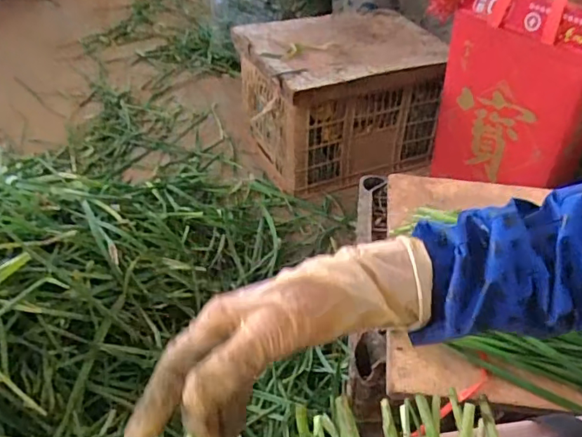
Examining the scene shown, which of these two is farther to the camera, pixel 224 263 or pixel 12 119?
pixel 12 119

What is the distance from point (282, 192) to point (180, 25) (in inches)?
45.63

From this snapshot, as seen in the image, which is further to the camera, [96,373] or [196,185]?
[196,185]

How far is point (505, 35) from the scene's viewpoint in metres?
0.909

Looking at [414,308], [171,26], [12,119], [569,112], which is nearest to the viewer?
[414,308]

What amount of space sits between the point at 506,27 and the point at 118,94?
1.112m

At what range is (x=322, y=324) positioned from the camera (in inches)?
11.74

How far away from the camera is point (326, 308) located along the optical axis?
0.298m

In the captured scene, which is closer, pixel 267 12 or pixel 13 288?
pixel 13 288

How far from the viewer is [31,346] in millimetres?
693

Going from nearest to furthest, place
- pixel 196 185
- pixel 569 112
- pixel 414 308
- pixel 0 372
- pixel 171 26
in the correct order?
1. pixel 414 308
2. pixel 0 372
3. pixel 569 112
4. pixel 196 185
5. pixel 171 26

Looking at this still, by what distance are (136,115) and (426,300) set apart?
1299 mm

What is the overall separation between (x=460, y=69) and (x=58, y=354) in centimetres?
85.8

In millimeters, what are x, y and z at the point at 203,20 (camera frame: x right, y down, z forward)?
(-341, -794, 2189)

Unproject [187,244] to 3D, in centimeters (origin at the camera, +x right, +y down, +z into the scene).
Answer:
(-18.5, 5.0, 97.4)

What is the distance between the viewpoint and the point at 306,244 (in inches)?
41.63

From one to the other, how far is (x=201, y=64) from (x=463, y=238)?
156.1 cm

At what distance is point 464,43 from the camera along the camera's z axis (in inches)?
38.79

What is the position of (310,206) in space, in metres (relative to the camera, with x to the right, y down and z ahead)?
(0.048, -0.025, 1.172)

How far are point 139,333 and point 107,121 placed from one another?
0.835 m

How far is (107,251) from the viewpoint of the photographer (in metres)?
0.809

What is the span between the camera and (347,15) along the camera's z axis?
53.24 inches

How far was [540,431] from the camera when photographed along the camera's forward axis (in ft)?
1.232
